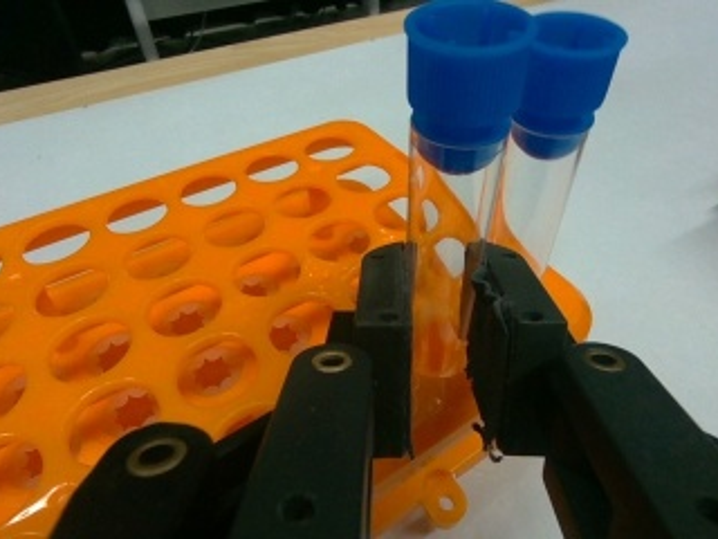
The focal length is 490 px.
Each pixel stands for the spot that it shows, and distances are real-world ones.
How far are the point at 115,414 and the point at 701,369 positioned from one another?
0.178 m

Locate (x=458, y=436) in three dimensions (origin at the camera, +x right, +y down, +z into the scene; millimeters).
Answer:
(25, 41, 119)

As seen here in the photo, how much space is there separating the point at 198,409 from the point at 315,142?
10.8 cm

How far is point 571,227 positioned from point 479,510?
0.133m

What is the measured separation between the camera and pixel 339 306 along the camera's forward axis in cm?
12.2

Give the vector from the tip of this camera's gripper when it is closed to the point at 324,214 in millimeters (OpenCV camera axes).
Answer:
(-28, -24, 37)

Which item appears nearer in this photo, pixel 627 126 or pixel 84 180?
pixel 84 180

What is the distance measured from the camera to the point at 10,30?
1395mm

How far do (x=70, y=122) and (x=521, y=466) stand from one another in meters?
0.296

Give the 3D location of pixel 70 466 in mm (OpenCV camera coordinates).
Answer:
(-56, 38, 99)

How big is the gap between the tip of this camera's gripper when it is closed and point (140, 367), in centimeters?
6.9

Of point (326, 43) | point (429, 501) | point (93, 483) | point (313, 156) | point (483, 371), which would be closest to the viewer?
point (93, 483)

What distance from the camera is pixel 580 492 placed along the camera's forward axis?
6.5 cm

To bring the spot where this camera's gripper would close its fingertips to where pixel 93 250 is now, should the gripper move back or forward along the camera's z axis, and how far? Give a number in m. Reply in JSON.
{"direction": "forward", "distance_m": 0.030}

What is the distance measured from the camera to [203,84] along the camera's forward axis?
0.320 m

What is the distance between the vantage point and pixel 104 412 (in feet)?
0.356

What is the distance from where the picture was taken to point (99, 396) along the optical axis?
0.110 metres

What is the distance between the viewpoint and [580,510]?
0.209 feet

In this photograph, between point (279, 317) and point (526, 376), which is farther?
point (279, 317)

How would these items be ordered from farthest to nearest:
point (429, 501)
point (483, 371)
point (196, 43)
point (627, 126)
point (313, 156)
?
point (196, 43)
point (627, 126)
point (313, 156)
point (429, 501)
point (483, 371)

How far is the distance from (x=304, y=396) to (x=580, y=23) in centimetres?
6.7

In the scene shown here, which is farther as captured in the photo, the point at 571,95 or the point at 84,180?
the point at 84,180

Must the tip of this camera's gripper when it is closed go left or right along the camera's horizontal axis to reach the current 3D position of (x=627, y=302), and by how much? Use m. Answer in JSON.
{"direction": "right", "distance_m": 0.087}

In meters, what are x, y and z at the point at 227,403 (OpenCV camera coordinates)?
(-0.027, 0.028, 0.105)

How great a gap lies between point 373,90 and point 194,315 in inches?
8.95

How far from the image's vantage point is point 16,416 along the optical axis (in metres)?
0.107

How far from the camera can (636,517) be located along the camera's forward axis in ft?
0.158
